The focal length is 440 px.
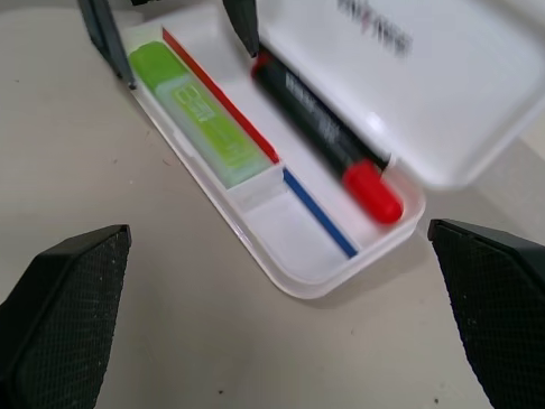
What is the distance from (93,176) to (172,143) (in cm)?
4.5

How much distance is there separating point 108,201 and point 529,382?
0.594ft

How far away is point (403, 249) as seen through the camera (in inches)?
8.94

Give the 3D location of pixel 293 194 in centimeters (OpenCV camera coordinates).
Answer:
(1.1, -0.5, 23.6)

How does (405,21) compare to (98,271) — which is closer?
(98,271)

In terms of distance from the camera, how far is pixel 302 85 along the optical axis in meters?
0.25

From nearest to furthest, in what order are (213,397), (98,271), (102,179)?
(98,271), (213,397), (102,179)

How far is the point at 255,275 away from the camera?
0.20 meters

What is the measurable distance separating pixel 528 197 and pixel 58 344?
0.29m

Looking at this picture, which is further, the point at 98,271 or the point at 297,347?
the point at 297,347

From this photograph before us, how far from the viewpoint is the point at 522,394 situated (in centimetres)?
7.2

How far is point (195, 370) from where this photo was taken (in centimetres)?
16.4

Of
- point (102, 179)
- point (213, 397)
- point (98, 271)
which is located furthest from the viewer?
point (102, 179)

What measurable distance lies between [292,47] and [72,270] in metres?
0.23

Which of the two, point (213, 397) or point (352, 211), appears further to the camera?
point (352, 211)

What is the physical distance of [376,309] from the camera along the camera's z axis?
0.20 m

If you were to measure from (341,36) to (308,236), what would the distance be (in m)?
0.11

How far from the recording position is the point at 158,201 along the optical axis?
0.21m

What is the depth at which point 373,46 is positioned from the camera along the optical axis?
23.0 cm

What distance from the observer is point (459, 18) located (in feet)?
0.65

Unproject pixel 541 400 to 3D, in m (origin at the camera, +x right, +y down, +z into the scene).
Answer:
(0.040, 0.029, 0.068)

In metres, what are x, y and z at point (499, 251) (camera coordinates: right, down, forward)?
(0.039, 0.008, 0.079)
